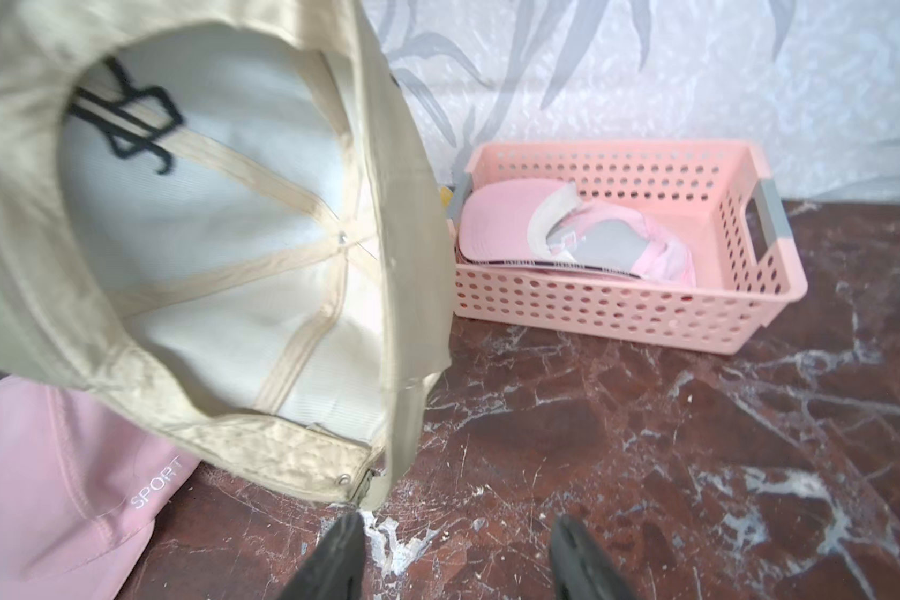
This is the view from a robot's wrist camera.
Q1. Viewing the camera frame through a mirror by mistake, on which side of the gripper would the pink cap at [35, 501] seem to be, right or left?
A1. Right.

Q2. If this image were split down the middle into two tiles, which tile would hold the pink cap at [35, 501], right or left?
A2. Left.

